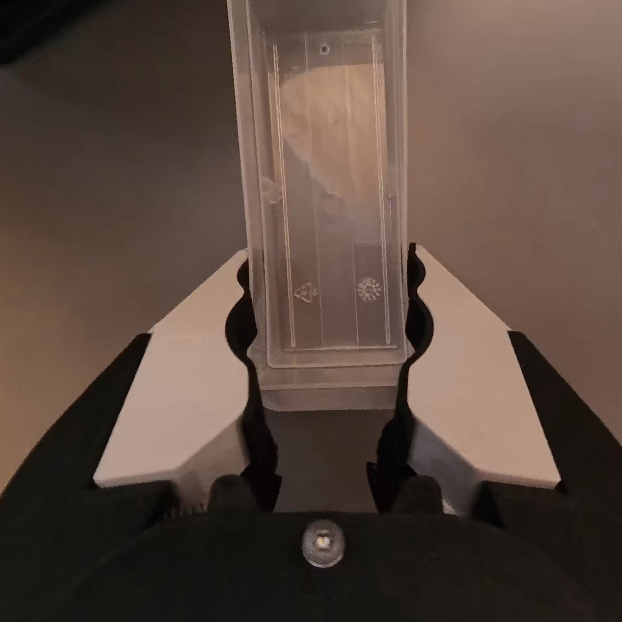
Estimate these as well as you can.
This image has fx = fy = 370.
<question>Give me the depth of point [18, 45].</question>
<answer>Its depth is about 16.9 centimetres.</answer>
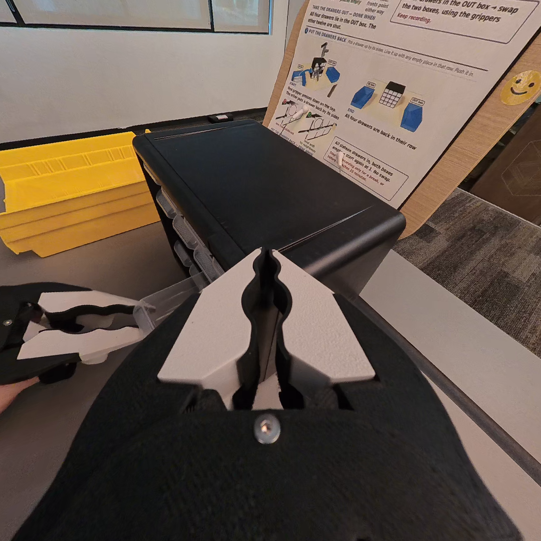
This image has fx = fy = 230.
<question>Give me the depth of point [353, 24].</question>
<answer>Its depth is about 28.6 centimetres.</answer>
